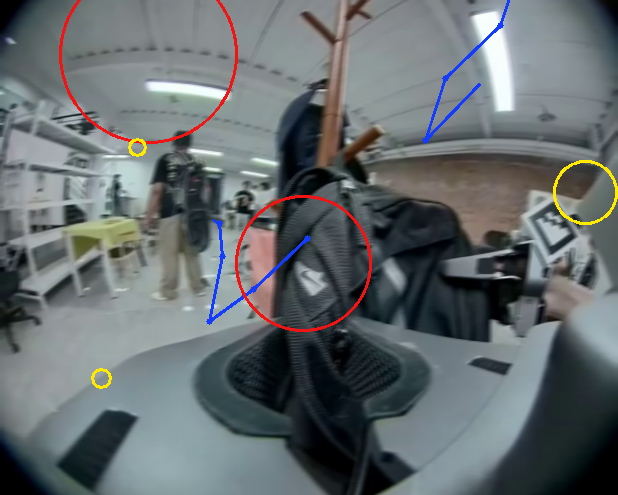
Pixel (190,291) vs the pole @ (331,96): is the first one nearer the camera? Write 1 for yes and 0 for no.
0
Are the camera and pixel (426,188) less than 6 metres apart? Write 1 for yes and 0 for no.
1
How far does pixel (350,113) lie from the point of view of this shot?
2.26 metres.
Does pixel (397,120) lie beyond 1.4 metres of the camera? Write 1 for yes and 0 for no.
1
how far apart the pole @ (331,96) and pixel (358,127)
3.10 metres.
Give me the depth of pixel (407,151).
2.57 metres.
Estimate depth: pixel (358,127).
2.45 metres.
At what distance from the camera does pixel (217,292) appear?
1.86 metres.
